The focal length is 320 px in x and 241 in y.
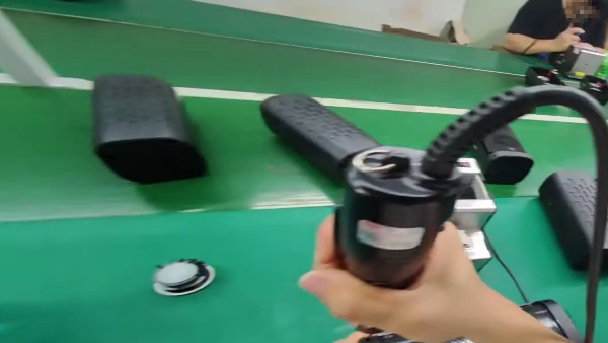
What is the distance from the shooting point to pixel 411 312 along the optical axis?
138 millimetres

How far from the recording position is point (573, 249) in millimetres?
386

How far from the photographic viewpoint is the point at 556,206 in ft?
1.435

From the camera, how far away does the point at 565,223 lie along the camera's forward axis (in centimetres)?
40.7

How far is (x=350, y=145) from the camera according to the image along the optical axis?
0.550m

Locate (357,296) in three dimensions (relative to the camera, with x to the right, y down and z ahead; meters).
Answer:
(0.018, 0.072, 0.141)

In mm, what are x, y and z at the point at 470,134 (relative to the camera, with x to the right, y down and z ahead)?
(41, -15, 83)

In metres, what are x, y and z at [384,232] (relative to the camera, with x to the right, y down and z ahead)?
(0.023, 0.026, 0.107)

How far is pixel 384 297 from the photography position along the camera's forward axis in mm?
140

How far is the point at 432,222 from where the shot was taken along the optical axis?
113 millimetres

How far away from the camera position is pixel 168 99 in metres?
0.694

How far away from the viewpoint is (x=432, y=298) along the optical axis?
144 mm
